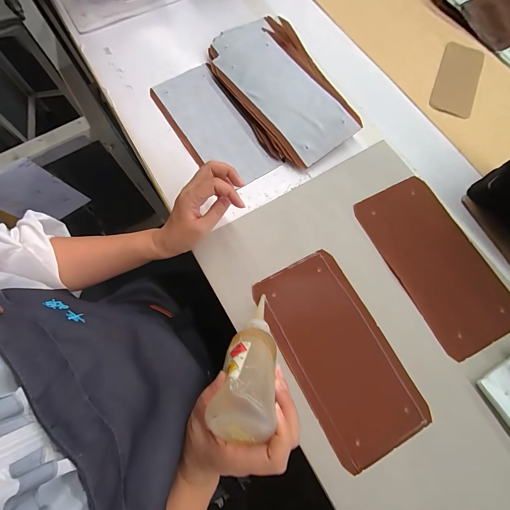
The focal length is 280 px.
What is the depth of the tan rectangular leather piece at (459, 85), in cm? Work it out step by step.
Opposite edges: (468, 47), (448, 114)
Actual size ~ 12.6 cm
Size in pixels = sqrt((468 - 448)**2 + (114 - 47)**2) = 70 px
Depth = focal length * actual size / size in pixels = 280 * 12.6 / 70 = 50.4 cm
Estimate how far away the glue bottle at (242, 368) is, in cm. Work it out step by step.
Opposite edges: (262, 294), (261, 442)
Actual size ~ 15.4 cm
Size in pixels = sqrt((262 - 261)**2 + (442 - 294)**2) = 148 px
Depth = focal length * actual size / size in pixels = 280 * 15.4 / 148 = 29.1 cm
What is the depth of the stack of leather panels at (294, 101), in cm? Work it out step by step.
Opposite edges: (235, 28), (328, 153)
Actual size ~ 26.9 cm
Size in pixels = sqrt((328 - 235)**2 + (153 - 28)**2) = 156 px
Depth = focal length * actual size / size in pixels = 280 * 26.9 / 156 = 48.3 cm
